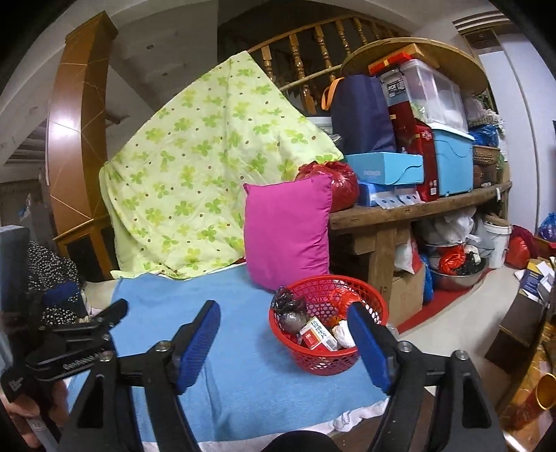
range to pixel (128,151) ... 1046 millimetres
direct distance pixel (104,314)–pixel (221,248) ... 1049 millimetres
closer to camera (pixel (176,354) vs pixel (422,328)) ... Pixel (176,354)
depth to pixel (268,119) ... 931 millimetres
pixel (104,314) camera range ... 135 millimetres
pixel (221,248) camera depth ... 1169 millimetres
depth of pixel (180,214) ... 1187 millimetres
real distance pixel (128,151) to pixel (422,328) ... 2039 millimetres
